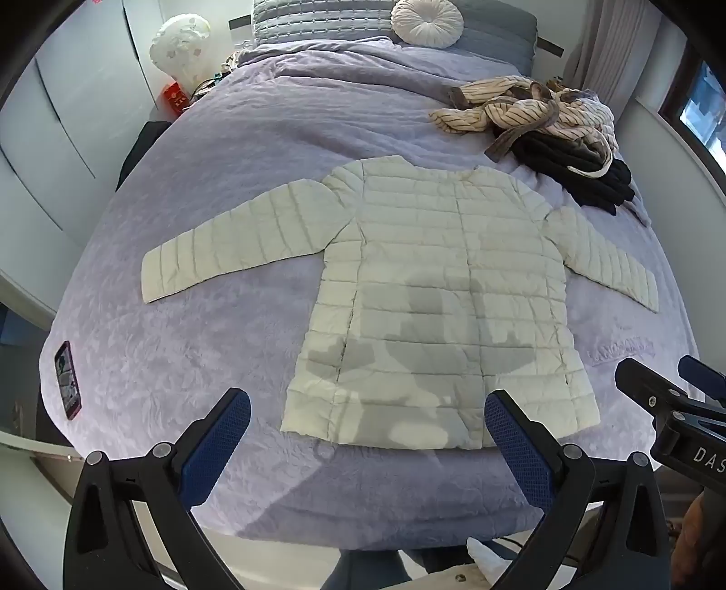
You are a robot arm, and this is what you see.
Input: So is the spot at pixel 233,302 further from the camera than 70 cm, would you say?
Output: Nope.
Input: Determine whether the spot at pixel 409,342 is positioned farther from the camera than the spot at pixel 465,106.
Output: Nope.
Input: How far does the spot at pixel 211,127 sit from the spot at pixel 200,372?
Output: About 81.8 cm.
Input: From the camera's point of view, which is nearer: the spot at pixel 211,127 or the spot at pixel 360,72?
Output: The spot at pixel 211,127.
Input: what depth is the spot at pixel 200,372 at
Output: About 35.0 cm.
Input: Range to the spot at pixel 178,307?
Output: About 40.2 cm.
